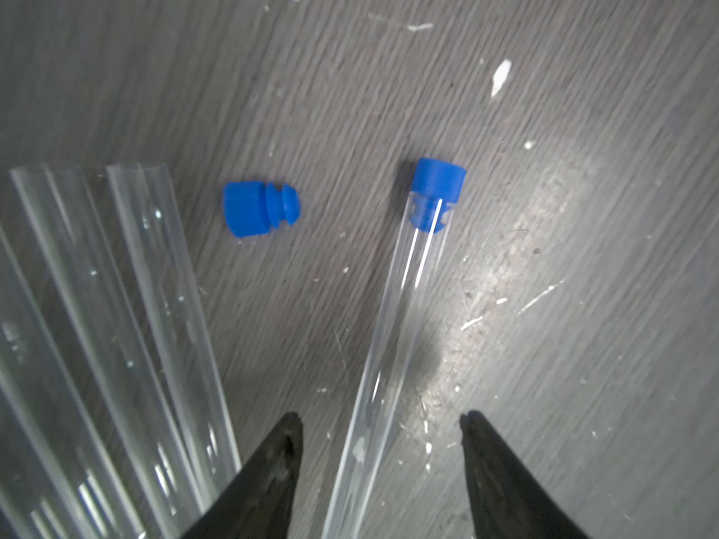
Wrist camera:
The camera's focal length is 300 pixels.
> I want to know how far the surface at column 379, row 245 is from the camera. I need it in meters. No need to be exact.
About 0.11 meters
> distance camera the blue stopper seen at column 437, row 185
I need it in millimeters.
About 89 millimeters
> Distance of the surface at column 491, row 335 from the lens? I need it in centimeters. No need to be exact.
About 11 centimeters
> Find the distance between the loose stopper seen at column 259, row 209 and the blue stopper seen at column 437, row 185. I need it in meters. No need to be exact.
About 0.05 meters
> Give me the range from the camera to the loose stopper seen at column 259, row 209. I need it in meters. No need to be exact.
About 0.09 meters
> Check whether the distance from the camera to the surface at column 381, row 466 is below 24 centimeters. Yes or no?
Yes
